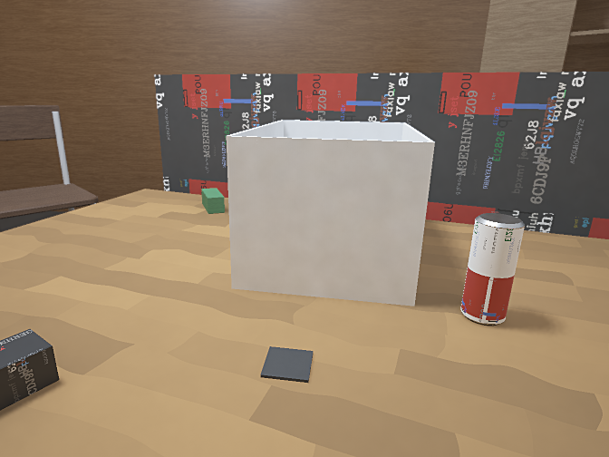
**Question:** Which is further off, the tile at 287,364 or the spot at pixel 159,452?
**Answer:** the tile at 287,364

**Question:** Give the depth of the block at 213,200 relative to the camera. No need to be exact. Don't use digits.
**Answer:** nine hundred forty-five millimetres

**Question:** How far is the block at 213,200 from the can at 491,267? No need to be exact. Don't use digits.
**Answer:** six hundred forty-three millimetres

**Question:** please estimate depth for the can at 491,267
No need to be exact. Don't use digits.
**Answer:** four hundred eighty-eight millimetres

